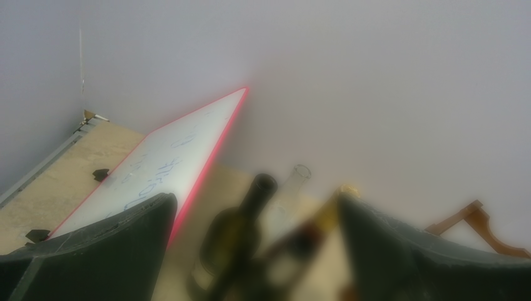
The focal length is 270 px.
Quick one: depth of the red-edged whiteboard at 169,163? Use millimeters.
411 millimeters

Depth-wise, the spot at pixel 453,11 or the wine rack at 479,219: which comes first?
The spot at pixel 453,11

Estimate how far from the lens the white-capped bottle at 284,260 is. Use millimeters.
270 millimeters

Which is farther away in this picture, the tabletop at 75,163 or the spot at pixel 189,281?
The tabletop at 75,163

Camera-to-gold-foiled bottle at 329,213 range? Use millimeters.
316 millimeters

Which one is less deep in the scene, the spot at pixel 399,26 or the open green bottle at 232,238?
The open green bottle at 232,238

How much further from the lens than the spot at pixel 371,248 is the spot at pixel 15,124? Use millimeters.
370 millimeters

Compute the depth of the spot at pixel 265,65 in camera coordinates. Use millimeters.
541 millimeters

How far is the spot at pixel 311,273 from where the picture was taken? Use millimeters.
582 millimeters

